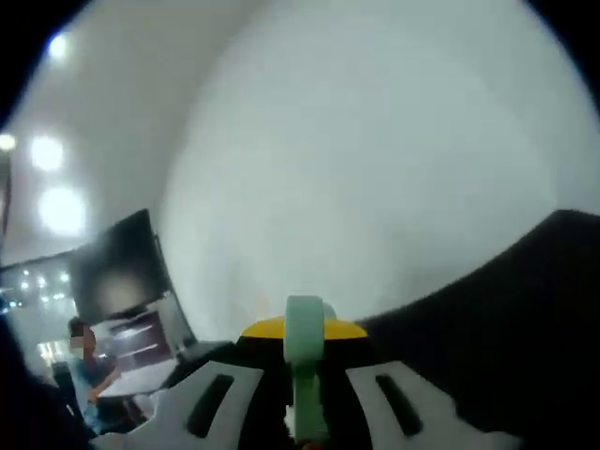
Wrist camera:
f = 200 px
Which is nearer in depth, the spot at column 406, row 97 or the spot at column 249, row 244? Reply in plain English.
I'd say the spot at column 406, row 97.
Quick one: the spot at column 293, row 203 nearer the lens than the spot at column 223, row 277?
yep
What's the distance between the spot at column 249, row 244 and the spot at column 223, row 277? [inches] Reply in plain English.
Looks like 15.3 inches.
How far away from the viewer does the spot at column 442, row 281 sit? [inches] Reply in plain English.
The camera is 17.3 inches from the spot at column 442, row 281.
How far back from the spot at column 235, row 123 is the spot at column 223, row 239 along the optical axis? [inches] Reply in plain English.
The spot at column 223, row 239 is farther by 8.0 inches.
